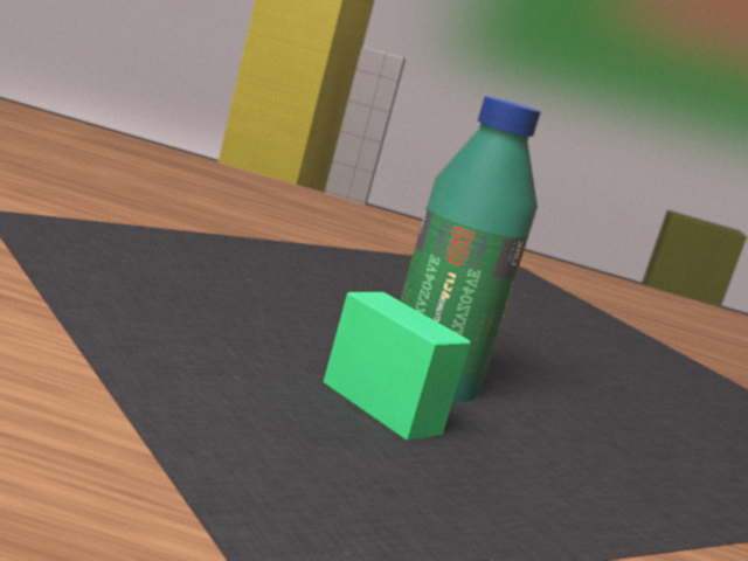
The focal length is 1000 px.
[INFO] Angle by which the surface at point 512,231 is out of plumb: 1 deg
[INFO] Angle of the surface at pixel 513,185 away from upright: 26 deg
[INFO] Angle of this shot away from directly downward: 75 deg
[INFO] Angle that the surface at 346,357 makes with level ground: 90 deg
